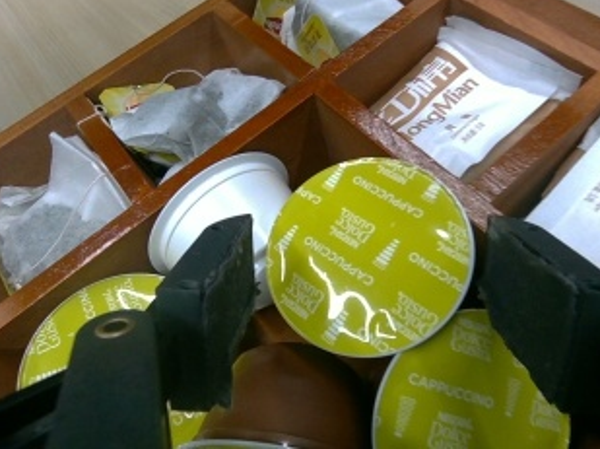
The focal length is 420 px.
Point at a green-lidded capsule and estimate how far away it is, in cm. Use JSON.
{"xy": [369, 255], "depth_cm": 10.5}
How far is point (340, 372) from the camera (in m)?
0.11
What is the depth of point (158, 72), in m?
0.16
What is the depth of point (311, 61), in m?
0.17
